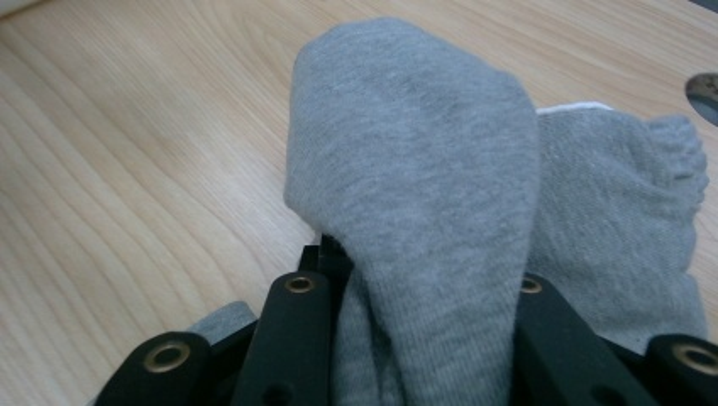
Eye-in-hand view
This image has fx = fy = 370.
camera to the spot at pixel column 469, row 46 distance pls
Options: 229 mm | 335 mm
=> 229 mm
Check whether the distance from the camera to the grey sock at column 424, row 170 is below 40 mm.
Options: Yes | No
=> No
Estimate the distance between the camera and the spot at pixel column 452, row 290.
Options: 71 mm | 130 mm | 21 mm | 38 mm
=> 71 mm
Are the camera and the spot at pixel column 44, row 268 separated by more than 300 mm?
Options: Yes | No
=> No
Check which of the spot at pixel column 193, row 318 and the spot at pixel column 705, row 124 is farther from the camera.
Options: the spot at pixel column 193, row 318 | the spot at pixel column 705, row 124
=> the spot at pixel column 705, row 124
